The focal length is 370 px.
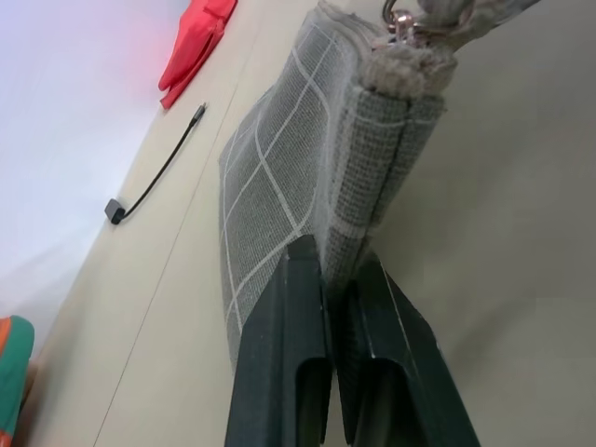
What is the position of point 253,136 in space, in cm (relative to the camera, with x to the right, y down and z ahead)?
(-1.7, -4.2, 16.8)

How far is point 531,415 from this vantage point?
0.070m

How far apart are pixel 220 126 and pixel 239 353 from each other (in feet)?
1.025

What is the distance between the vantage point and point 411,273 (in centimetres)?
10.7

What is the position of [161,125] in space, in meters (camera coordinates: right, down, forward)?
(-0.216, -0.172, 0.610)

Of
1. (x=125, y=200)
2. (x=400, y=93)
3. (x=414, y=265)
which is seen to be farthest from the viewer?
(x=125, y=200)

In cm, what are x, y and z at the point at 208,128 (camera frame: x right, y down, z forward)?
(-8.6, -10.2, 37.8)

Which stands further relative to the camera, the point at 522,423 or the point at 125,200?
the point at 125,200

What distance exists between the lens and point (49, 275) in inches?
21.88

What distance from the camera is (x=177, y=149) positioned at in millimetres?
430

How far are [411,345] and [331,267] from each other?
19 millimetres

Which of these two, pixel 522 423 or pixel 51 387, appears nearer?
pixel 522 423

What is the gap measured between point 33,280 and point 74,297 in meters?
0.080

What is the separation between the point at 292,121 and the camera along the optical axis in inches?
5.35

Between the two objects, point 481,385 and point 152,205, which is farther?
point 152,205

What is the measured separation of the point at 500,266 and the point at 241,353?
6.7 cm

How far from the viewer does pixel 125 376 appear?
255 millimetres

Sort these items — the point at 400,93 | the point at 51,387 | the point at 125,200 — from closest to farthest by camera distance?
the point at 400,93 → the point at 51,387 → the point at 125,200

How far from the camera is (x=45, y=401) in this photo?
39.3cm

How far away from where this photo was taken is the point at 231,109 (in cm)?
34.3

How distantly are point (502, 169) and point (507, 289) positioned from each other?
0.114 feet

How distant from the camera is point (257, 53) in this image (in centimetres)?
36.4

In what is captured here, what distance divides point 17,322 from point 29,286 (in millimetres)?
161
